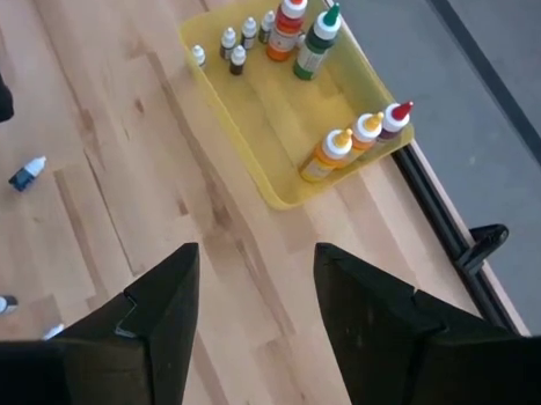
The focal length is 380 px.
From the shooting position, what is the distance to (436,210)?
1.610ft

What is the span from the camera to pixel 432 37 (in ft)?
5.544

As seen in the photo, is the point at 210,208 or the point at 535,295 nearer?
the point at 210,208

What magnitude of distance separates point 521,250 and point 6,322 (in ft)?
5.452

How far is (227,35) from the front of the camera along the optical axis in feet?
1.527

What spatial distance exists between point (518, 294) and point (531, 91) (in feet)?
2.834

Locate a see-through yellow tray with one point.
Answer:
(306, 113)

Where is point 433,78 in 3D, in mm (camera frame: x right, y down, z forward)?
(670, -517, 1636)

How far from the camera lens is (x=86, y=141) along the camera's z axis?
44.2 cm

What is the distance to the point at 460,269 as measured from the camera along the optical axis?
1.543 ft

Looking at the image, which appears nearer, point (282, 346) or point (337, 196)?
point (282, 346)

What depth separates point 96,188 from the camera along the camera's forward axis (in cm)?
43.1

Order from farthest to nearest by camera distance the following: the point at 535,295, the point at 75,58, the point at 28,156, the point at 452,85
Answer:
1. the point at 452,85
2. the point at 535,295
3. the point at 75,58
4. the point at 28,156

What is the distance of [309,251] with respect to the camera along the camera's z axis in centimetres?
46.4

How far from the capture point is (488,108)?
164.9cm

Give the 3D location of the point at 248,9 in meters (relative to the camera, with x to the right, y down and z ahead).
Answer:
(-0.029, -0.243, 0.470)

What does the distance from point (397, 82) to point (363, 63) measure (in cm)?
120.4

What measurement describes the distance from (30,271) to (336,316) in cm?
41.4
